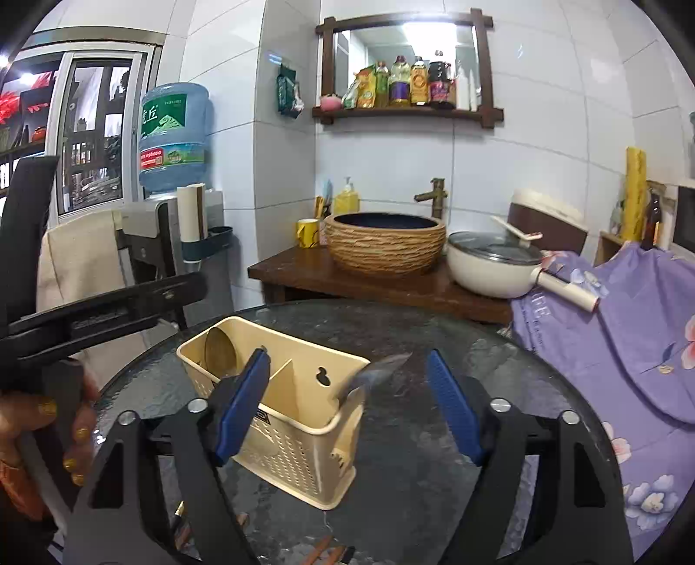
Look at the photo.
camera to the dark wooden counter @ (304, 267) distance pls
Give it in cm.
84.1 centimetres
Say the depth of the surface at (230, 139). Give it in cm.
77.1 centimetres
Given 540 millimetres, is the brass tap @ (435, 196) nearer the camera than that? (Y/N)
N
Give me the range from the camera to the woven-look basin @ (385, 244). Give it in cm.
67.5 centimetres
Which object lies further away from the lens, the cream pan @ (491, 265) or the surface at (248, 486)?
the cream pan @ (491, 265)
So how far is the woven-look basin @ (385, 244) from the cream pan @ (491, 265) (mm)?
273 millimetres
